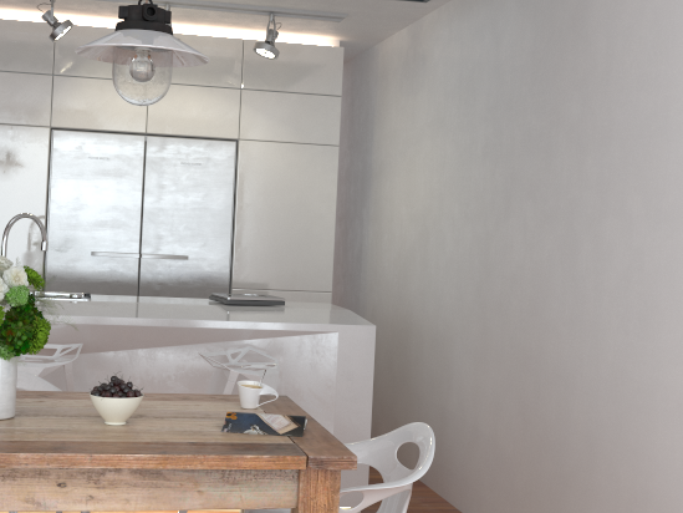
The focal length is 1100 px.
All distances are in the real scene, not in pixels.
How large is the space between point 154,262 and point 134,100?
12.2 feet

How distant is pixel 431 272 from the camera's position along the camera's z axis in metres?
5.83

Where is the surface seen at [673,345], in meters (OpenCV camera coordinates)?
(1.03, 0.27, 3.47)

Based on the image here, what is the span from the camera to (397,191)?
6.50m

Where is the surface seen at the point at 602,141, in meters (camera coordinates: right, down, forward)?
(0.94, -0.41, 3.99)

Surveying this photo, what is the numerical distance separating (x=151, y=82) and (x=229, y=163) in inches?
148

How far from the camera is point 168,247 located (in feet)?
21.9

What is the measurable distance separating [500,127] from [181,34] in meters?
2.50

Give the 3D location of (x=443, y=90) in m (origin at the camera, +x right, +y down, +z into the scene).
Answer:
(0.53, -0.87, 5.75)

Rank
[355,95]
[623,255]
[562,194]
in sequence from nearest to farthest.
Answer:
[623,255]
[562,194]
[355,95]

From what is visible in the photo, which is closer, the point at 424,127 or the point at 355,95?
the point at 424,127

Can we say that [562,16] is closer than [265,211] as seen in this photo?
Yes

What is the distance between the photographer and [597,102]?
4037 mm

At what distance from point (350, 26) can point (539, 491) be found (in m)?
3.21

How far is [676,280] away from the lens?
3473 millimetres

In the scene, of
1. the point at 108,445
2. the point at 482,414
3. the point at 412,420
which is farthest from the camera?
the point at 412,420

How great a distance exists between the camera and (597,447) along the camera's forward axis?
393cm

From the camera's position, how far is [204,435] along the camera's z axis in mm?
2884

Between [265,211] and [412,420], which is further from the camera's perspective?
[265,211]

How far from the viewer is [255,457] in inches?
105

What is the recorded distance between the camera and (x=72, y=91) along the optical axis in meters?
6.50

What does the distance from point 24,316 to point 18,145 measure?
3.72 metres

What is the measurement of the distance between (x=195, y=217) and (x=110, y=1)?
1437mm
